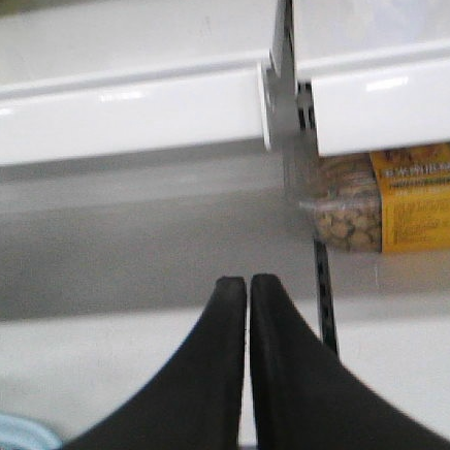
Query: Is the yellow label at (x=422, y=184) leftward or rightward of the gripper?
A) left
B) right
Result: B)
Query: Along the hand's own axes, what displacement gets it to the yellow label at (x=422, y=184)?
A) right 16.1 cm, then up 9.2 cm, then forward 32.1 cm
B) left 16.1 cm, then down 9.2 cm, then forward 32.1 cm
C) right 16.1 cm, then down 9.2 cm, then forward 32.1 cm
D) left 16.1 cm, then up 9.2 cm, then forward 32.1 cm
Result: C)
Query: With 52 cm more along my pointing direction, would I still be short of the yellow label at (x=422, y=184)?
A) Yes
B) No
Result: B)
